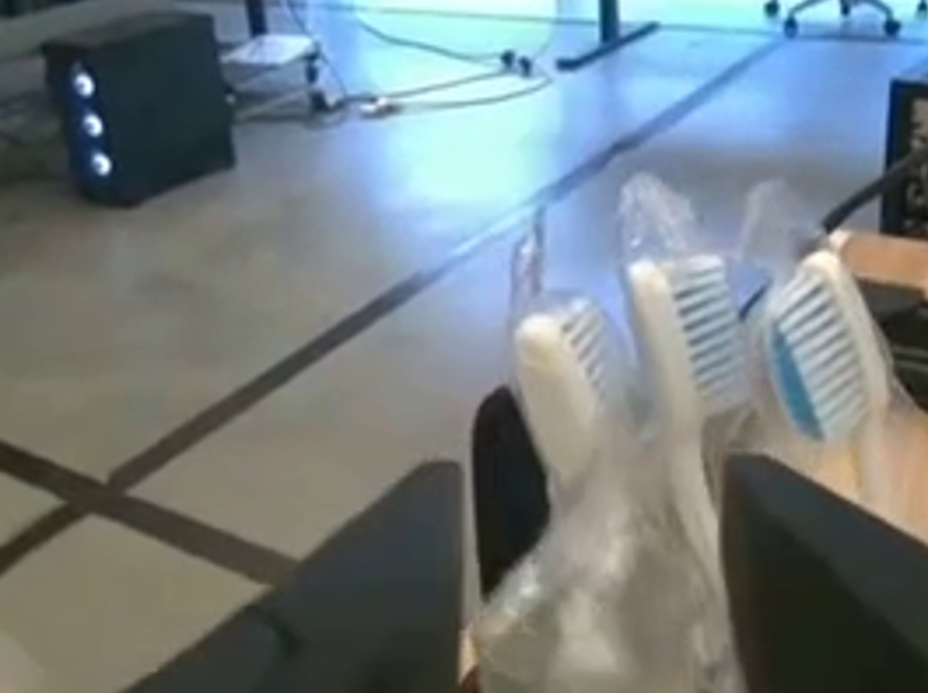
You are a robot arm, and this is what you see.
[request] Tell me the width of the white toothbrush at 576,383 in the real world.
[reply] Approx. 1.8 cm.
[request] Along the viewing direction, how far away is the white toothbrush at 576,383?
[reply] Approx. 17.4 cm.
